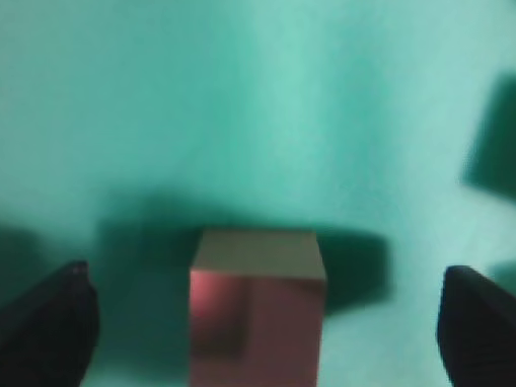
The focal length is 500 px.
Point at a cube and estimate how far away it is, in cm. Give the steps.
Position in the image: (258, 295)
Endpoints: (190, 308), (322, 314)
Apparent size = √((322 - 190)² + (314 - 308)²) = 132 px
True size ≈ 2.9 cm
Depth = focal length · true size / apparent size = 500 · 2.9 / 132 = 11.0 cm
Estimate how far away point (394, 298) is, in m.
0.141
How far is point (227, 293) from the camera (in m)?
0.108
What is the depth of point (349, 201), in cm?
13.5
